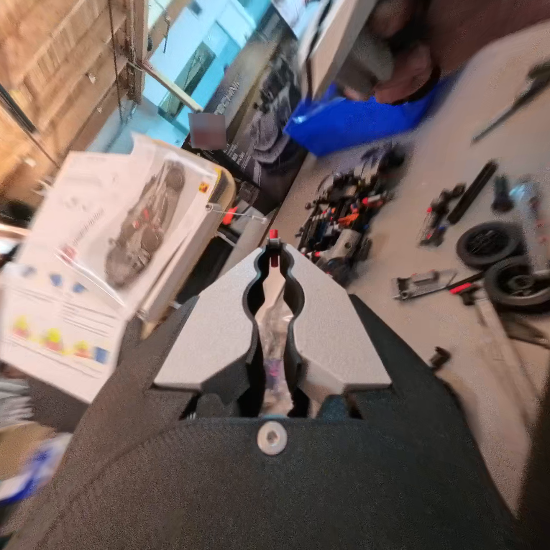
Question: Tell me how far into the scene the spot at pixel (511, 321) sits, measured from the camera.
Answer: In this image, the depth of the spot at pixel (511, 321) is roughly 17.6 centimeters.

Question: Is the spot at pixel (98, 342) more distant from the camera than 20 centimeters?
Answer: yes

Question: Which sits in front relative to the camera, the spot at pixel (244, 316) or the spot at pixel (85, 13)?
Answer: In the comparison between the spot at pixel (244, 316) and the spot at pixel (85, 13), the closer to the camera is the spot at pixel (244, 316).

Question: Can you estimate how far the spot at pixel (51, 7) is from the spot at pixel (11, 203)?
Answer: Straight-line distance, the spot at pixel (11, 203) to the spot at pixel (51, 7): 337.1 centimeters.

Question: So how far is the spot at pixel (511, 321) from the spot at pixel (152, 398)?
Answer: The spot at pixel (511, 321) and the spot at pixel (152, 398) are 23.6 centimeters apart.

